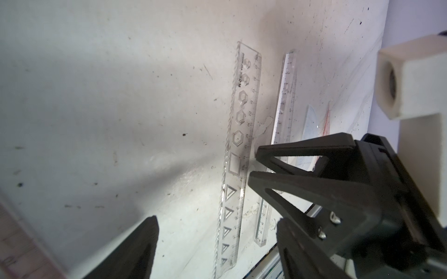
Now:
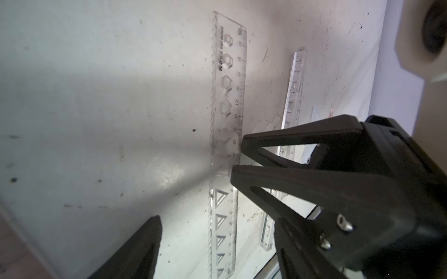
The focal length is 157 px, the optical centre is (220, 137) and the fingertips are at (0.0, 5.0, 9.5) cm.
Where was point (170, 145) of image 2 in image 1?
[161, 149]
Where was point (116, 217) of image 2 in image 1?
[112, 216]
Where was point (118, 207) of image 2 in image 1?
[114, 206]
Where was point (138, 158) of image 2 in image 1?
[131, 162]
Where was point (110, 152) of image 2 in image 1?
[105, 158]
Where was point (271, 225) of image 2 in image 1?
[265, 222]
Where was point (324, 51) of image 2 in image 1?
[319, 50]
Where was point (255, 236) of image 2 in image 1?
[249, 232]
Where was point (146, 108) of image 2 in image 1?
[139, 117]
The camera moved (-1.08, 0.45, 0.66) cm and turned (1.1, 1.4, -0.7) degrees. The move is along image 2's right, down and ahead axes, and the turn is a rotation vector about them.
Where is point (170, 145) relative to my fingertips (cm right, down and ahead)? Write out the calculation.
Same point in image 1: (161, 149)
Lens distortion: small
Corrected for the turn = (161, 149) rotated by (-1.1, -1.4, 0.7) degrees = (156, 151)
Disparity in x = 156 − 170 = -14 px
Pixels from centre = 156 − 220 = -64 px
Depth = (focal length × move right − pixels from centre × move ahead) / disparity = (157 × (-1.08) − (-64) × 0.66) / (-14) = (-169.56 − (-42.24)) / (-14) = -127.32 / (-14) = 9.1 cm
Right of the camera = (x − centre x) × depth / focal length = (170 − 220) × 9.1 / 157 = -2.9 cm
Down from the camera = (y − centre y) × depth / focal length = (145 − 137) × 9.1 / 157 = 0.5 cm
Offset = (right, down, depth) − fingertips = (-2.9, 0.5, 9.1) − (0.0, 5.0, 9.5) = (-2.9, -4.5, -0.4) cm
Is that point where the fingertips would close? no
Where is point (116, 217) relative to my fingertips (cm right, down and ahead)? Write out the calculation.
Same point in image 1: (112, 216)
Lens distortion: small
Corrected for the turn = (112, 216) rotated by (-1.1, -1.4, 0.7) degrees = (104, 220)
Disparity in x = 104 − 116 = -12 px
Pixels from centre = 104 − 220 = -116 px
Depth = (focal length × move right − pixels from centre × move ahead) / disparity = (157 × (-1.08) − (-116) × 0.66) / (-12) = (-169.56 − (-76.56)) / (-12) = -93 / (-12) = 7.8 cm
Right of the camera ≈ -5.1 cm
Down from the camera ≈ 3.7 cm
Offset = (right, down, depth) − fingertips = (-5.1, 3.7, 7.8) − (0.0, 5.0, 9.5) = (-5.1, -1.3, -1.7) cm
Is that point where the fingertips would close? no
